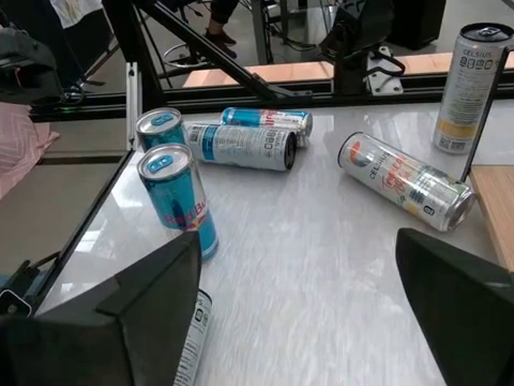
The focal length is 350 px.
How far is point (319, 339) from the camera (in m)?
0.319
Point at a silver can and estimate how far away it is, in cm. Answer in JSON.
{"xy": [410, 182], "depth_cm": 38.0}
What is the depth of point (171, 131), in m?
0.371
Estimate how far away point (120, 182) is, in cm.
53.1
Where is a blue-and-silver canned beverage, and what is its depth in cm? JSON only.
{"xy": [167, 166], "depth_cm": 31.8}
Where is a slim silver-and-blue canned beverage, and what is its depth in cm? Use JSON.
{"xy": [161, 122], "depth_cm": 37.6}
